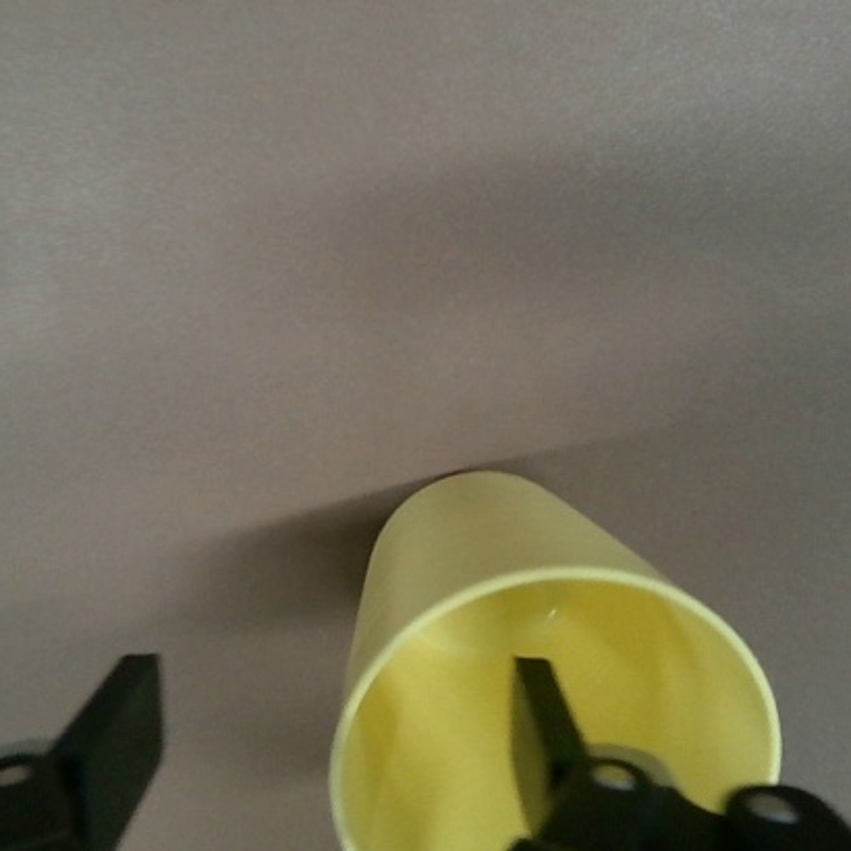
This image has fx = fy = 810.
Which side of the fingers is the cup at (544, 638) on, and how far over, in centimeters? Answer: right by 5.3 cm
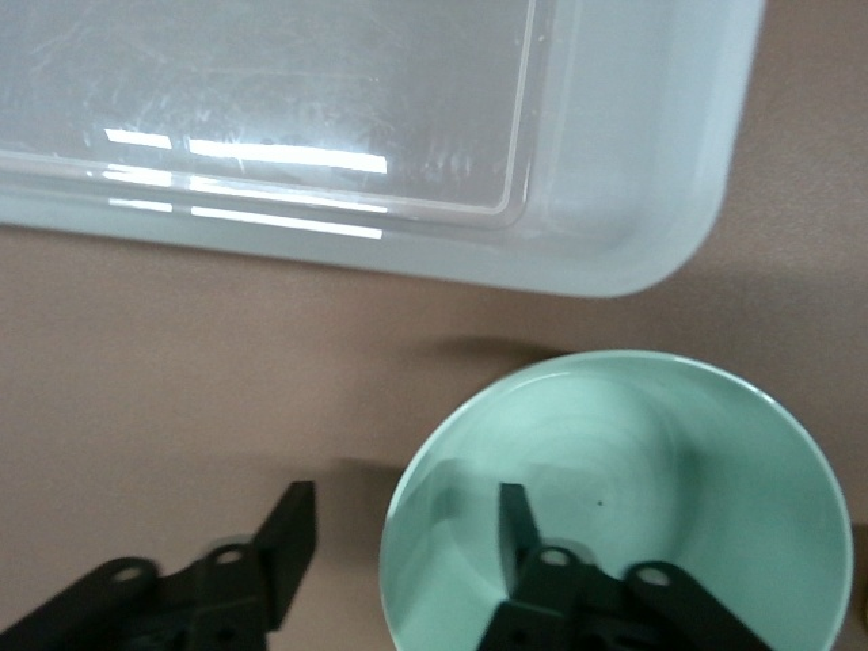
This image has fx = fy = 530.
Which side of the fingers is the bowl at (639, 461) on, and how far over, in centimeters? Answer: right by 7.8 cm
